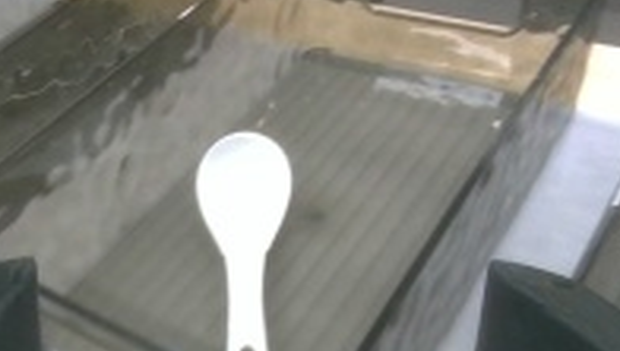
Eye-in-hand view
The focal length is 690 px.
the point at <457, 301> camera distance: 26 cm.
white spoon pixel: <241, 251>
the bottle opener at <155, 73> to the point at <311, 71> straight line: No bottle opener in view.
